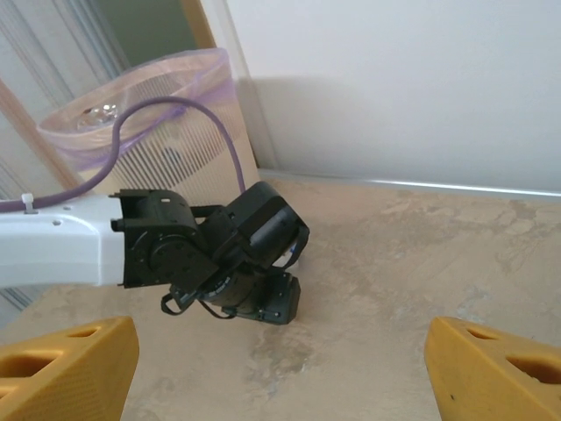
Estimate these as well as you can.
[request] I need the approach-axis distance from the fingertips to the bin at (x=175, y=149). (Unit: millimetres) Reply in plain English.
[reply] The approach-axis offset between the TCP and the bin at (x=175, y=149) is 348 millimetres.
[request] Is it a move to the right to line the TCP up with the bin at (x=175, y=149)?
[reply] No.
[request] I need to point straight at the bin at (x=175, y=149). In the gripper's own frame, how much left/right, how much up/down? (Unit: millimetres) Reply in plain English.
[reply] To line the gripper up with the bin at (x=175, y=149) in its own frame, it should move 133 millimetres left and 56 millimetres down.
